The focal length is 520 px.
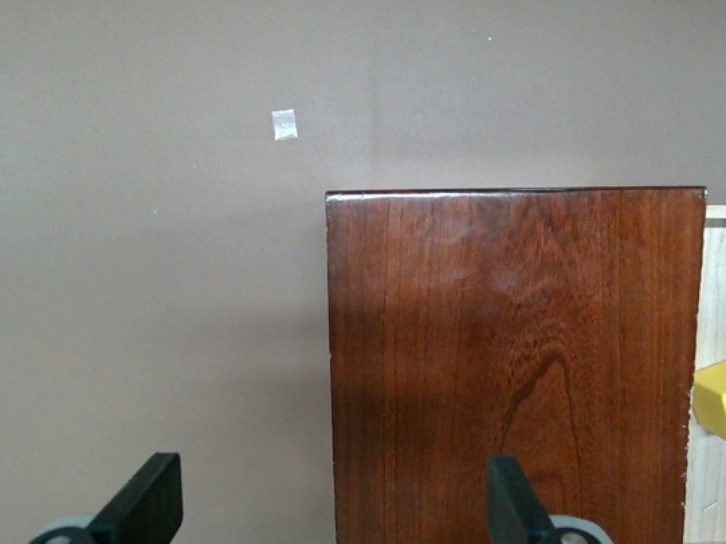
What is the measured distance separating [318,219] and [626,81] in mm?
354

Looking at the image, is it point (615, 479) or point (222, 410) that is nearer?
point (615, 479)

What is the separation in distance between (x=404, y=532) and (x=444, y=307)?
17.0 cm

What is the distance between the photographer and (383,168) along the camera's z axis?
0.553 metres

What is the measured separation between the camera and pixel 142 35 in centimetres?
53.8

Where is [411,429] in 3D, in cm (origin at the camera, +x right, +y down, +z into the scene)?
(3.4, 11.2, 36.8)

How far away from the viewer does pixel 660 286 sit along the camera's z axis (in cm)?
35.3

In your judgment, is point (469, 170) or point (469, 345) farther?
point (469, 170)

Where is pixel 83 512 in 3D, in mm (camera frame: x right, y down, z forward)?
(-327, 282, 605)

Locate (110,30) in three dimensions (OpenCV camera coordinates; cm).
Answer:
(-26.1, -25.1, 53.7)

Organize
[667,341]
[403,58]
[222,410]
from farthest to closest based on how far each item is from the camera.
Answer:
[222,410] → [403,58] → [667,341]

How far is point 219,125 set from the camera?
1.801ft

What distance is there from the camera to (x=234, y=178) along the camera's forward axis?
21.90 inches

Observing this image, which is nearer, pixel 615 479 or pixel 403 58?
pixel 615 479

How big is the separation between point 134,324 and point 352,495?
0.335 meters

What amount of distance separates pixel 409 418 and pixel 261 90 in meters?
0.371

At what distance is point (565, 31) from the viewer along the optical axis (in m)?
0.534

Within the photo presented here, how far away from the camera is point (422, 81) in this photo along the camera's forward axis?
54.2cm

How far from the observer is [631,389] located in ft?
1.188

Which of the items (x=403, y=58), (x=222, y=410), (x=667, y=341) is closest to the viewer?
(x=667, y=341)

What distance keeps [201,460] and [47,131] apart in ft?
1.305

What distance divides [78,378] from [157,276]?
0.151 metres

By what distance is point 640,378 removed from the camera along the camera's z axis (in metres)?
0.361
